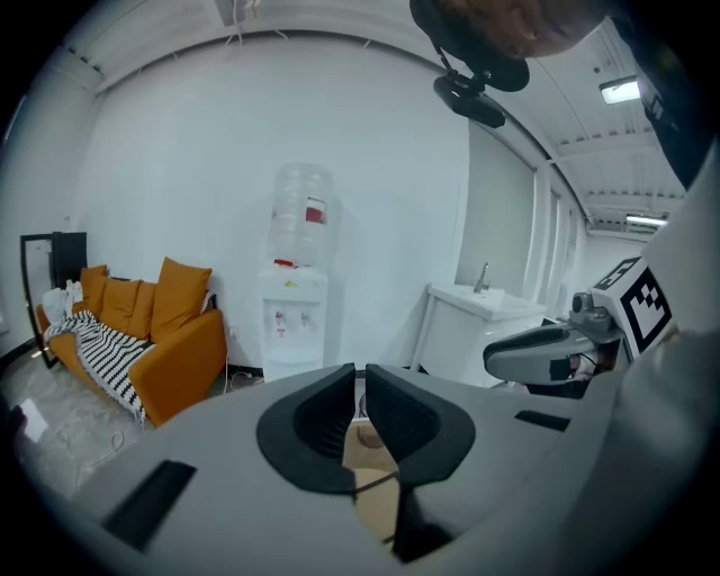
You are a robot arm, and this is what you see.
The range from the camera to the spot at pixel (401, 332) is 49 in.
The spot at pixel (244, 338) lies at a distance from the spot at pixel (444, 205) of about 66 in.
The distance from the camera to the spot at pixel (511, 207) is 59 in.
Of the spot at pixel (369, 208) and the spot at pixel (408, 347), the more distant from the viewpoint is the spot at pixel (408, 347).
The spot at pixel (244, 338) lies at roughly 38 in from the camera.
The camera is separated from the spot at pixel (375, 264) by 42 in.
